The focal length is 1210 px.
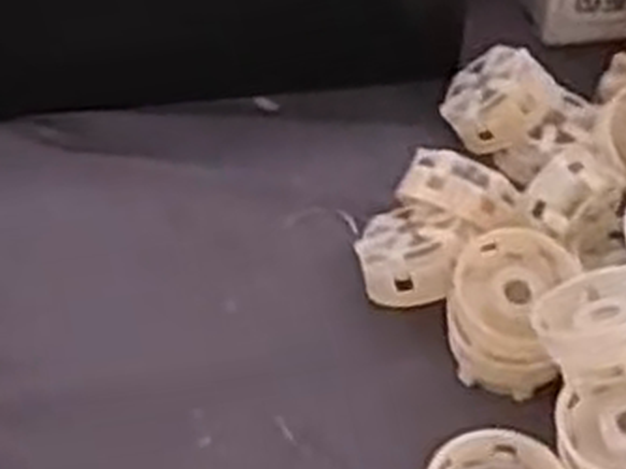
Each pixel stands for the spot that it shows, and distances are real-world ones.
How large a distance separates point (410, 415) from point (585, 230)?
15.2 centimetres

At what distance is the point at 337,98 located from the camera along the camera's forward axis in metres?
0.824

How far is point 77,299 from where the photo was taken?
0.680 meters

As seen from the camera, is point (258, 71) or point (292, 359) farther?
point (258, 71)

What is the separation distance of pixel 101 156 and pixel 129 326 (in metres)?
0.156

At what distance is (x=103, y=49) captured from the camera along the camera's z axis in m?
0.791

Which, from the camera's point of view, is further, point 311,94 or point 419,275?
point 311,94

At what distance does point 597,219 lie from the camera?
2.239ft

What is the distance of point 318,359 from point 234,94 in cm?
24.4

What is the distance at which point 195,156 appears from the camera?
76.9 cm

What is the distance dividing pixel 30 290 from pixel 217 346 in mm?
118

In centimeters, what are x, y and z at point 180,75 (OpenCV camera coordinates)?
(-8.9, -10.7, 81.2)

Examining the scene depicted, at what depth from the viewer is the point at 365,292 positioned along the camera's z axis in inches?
26.67

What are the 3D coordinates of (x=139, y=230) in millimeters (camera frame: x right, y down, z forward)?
(-103, -2, 721)

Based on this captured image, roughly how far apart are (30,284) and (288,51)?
0.779 feet

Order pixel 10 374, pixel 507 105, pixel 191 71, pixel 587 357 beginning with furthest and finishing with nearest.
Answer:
pixel 191 71, pixel 507 105, pixel 10 374, pixel 587 357

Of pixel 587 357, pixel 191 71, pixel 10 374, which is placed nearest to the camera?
pixel 587 357

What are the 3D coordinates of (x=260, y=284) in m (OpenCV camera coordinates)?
(-0.030, 0.028, 0.686)

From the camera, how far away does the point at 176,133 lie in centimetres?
78.5

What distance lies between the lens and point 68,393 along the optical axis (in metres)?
0.636

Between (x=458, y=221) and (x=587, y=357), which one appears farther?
(x=458, y=221)

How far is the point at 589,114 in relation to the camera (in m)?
0.750

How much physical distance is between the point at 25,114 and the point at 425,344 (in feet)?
1.073
